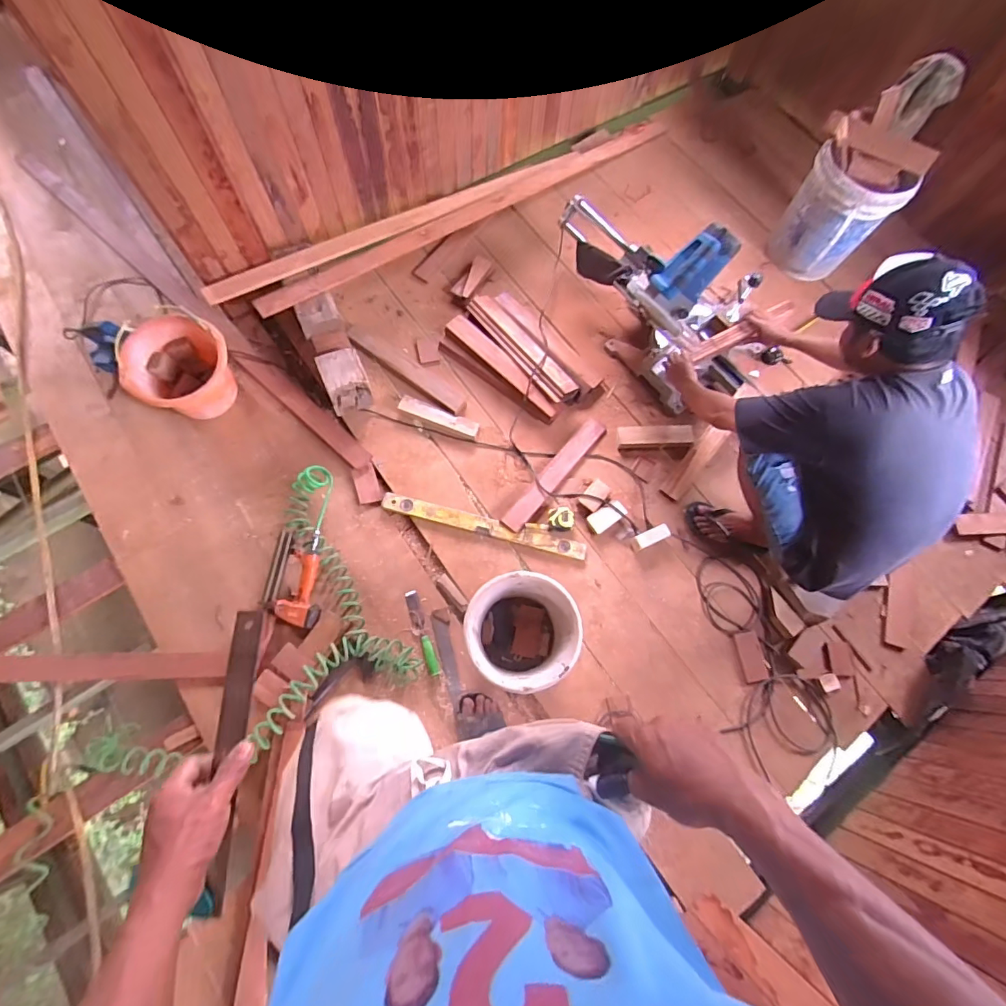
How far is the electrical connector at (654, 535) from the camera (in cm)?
144.8
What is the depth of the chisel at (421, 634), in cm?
138.0
